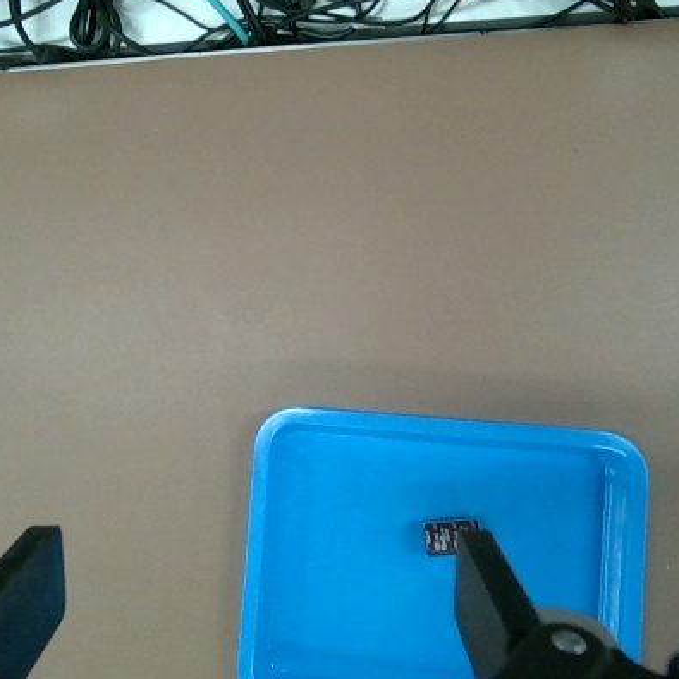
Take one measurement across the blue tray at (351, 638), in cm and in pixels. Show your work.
Actual size ≈ 33.5 cm
Edge pixels: (246, 559), (643, 586)
Apparent size = √((643 - 246)² + (586 - 559)²) = 398 px
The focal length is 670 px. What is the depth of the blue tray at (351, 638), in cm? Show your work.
Depth = focal length · actual size / apparent size = 670 · 33.5 / 398 = 56.4 cm
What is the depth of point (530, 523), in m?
0.586
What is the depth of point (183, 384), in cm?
62.5
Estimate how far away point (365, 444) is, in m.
0.604
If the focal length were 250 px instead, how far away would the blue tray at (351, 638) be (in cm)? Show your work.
Depth = focal length · actual size / apparent size = 250 · 33.5 / 398 = 21.0 cm
